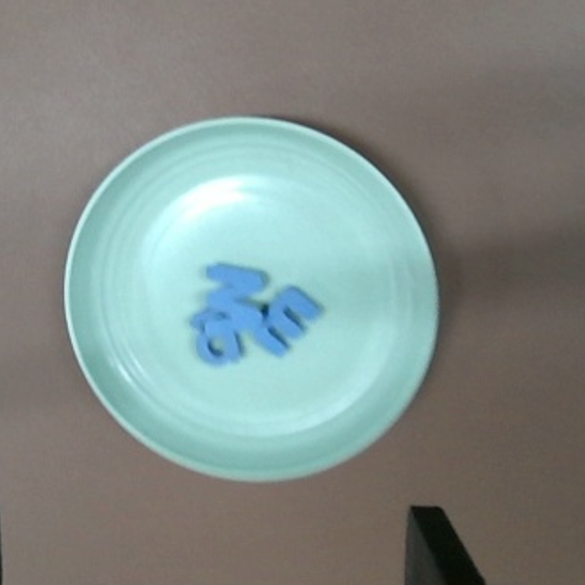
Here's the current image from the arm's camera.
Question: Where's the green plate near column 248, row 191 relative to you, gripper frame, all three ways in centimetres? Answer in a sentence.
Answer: Travel 1.0 cm to the right, 9.0 cm up and 21.7 cm forward.

